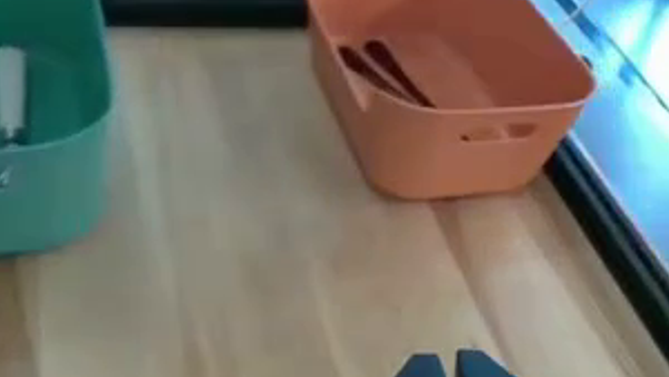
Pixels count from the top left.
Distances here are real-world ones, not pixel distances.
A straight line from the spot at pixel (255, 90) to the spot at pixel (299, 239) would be 14.3 centimetres long.
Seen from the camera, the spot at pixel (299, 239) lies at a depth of 41.4 centimetres.
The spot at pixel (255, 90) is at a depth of 51.4 centimetres.
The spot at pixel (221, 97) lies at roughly 50.1 centimetres from the camera.
